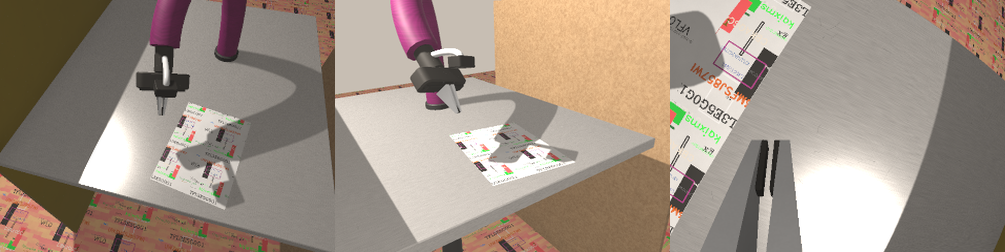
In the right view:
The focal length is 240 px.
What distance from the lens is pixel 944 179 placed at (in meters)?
0.284

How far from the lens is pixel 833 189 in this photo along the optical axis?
234 mm

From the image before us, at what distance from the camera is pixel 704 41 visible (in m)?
0.186

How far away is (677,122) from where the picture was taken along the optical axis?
18.2 cm

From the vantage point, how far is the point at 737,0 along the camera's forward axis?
0.634ft

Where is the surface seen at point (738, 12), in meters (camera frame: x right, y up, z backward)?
(-0.091, 0.104, -0.195)

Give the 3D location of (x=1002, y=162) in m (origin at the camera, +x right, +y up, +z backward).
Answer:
(0.265, -0.070, -0.331)

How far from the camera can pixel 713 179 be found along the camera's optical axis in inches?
7.71

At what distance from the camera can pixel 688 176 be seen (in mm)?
188

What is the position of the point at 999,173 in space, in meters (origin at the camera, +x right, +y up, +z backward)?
(0.258, -0.086, -0.329)

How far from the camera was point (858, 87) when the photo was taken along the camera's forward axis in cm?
23.8

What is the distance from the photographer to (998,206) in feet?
1.103
